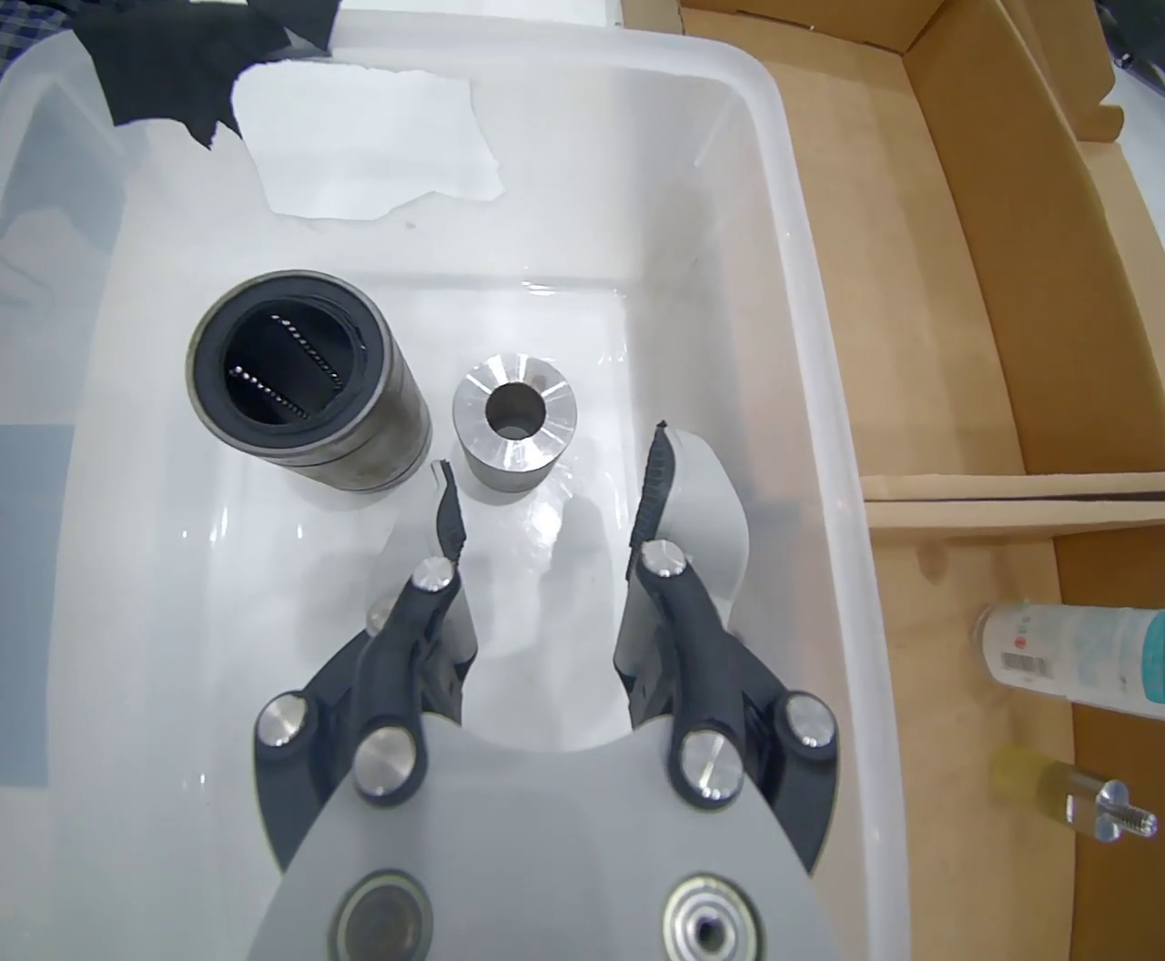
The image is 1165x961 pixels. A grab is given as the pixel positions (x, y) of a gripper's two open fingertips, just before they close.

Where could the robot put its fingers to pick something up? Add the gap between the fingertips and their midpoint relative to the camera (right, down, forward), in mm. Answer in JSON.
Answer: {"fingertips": [[238, 481], [414, 318]], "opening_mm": 74, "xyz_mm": [-74, -22, 139]}

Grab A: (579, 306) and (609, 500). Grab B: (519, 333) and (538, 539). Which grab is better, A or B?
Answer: B

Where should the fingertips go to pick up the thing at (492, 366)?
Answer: [[514, 539], [516, 337]]

